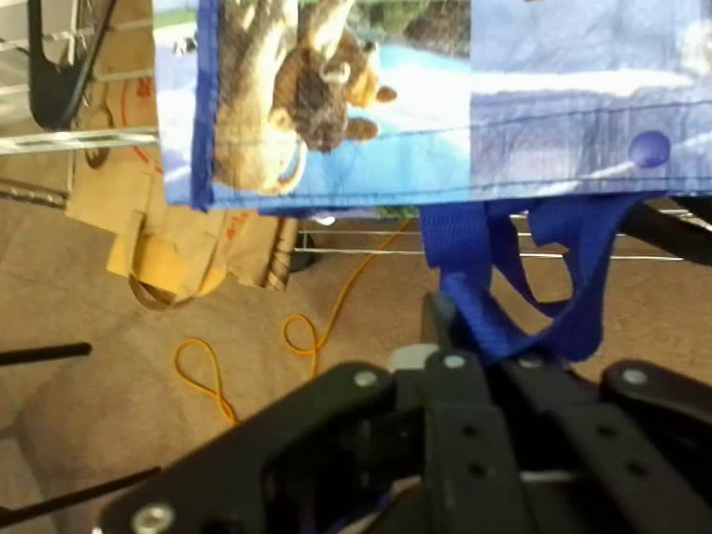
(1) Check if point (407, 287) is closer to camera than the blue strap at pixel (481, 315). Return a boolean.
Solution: false
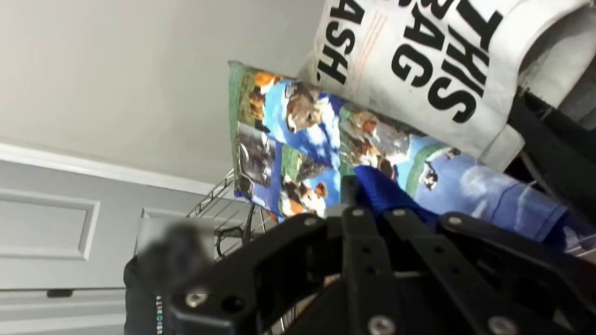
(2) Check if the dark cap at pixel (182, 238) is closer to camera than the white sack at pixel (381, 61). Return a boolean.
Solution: false
